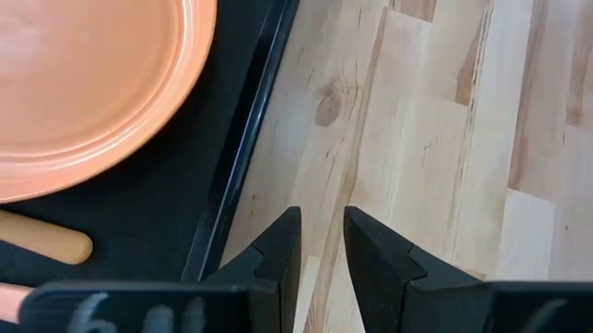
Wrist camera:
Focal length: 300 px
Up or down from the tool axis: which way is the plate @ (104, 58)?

Move up.

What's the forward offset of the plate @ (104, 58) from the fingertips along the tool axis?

Roughly 12.4 cm ahead of the tips.

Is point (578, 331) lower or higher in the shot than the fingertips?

Point (578, 331) is lower in the shot.

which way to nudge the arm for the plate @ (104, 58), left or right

Left!

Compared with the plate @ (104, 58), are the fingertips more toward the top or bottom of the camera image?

The fingertips are closer to the bottom edge than the plate @ (104, 58).

